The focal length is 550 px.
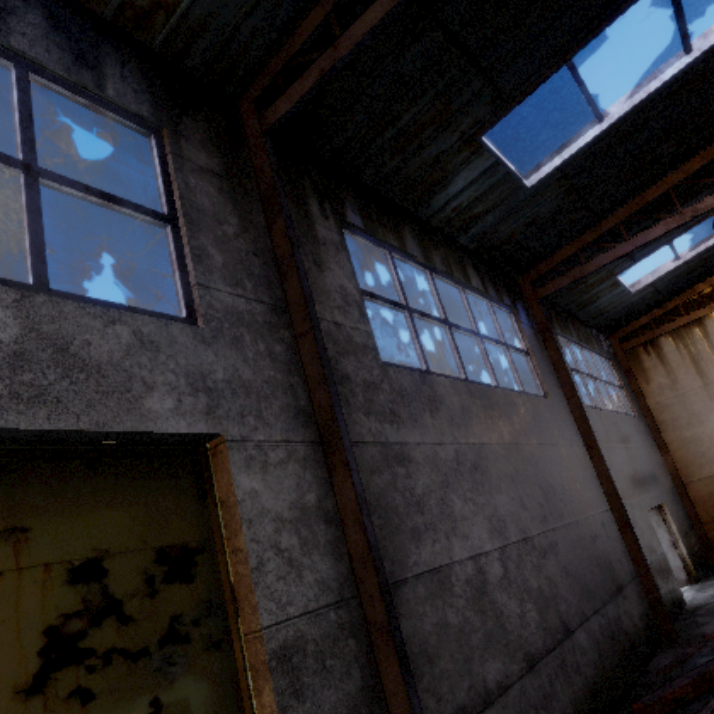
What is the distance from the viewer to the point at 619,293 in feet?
50.6

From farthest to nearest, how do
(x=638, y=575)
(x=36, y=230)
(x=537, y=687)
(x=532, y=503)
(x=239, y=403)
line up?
(x=638, y=575)
(x=532, y=503)
(x=537, y=687)
(x=239, y=403)
(x=36, y=230)

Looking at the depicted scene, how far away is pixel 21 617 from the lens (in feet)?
9.48

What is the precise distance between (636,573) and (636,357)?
392 inches

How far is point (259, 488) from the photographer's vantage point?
4.14 metres

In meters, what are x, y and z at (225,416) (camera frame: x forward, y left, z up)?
(4.21, 0.99, -0.46)

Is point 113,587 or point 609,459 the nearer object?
point 113,587

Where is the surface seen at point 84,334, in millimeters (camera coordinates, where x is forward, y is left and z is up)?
(3650, 1744, 132)

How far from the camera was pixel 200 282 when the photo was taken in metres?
4.66

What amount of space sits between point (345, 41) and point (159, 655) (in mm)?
5361

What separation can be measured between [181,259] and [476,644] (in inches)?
181

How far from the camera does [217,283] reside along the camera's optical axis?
480cm

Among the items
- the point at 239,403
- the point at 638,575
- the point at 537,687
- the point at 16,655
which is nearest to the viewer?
the point at 16,655

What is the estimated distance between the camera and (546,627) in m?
6.48

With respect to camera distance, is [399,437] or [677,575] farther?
[677,575]

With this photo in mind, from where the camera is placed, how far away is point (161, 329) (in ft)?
13.5

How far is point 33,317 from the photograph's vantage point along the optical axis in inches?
136

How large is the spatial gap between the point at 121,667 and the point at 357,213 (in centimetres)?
588

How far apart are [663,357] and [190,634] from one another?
18.1 meters

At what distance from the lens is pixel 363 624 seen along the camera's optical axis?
4.30 m

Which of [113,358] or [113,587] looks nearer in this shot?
[113,587]

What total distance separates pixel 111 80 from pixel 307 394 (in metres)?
3.17

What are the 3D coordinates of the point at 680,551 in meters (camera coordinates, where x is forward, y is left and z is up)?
(14.02, -8.81, -5.29)
